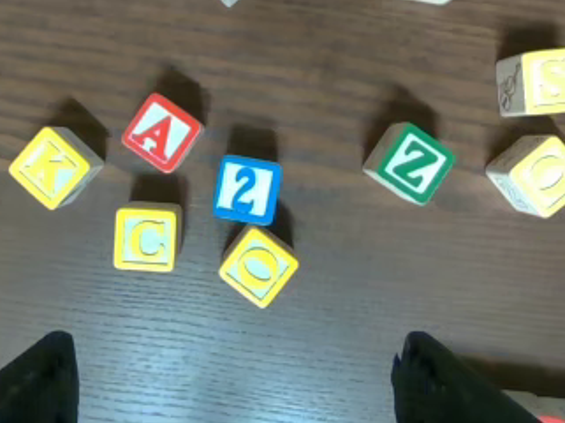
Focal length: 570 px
If the yellow-faced cube @ column 259, row 265 and the green-edged cube @ column 409, row 164 swapped places, on which side of the green-edged cube @ column 409, row 164 would the yellow-faced cube @ column 259, row 265 then be in the image, right or left? right
If the yellow-faced cube @ column 259, row 265 rolls and bumps the green-edged cube @ column 409, row 164, does the green-edged cube @ column 409, row 164 get pushed left or right as the camera sees it? right
